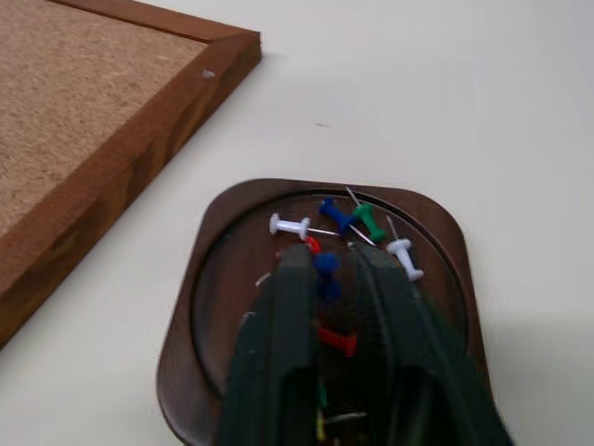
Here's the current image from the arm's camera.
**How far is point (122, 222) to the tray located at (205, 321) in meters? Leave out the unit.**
0.06

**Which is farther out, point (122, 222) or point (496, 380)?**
point (122, 222)

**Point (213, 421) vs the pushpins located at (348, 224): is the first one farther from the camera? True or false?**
false

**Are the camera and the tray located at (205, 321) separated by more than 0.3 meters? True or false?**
false

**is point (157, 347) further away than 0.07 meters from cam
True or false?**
true

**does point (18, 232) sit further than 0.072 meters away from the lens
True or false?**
true

